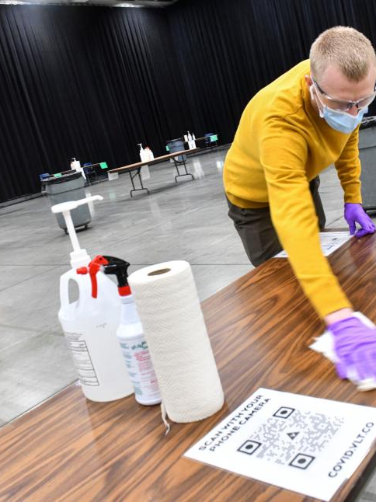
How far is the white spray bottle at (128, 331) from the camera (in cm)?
89.8
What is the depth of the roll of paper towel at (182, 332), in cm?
81.8
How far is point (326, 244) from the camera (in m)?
1.81
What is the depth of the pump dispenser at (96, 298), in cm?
93.4
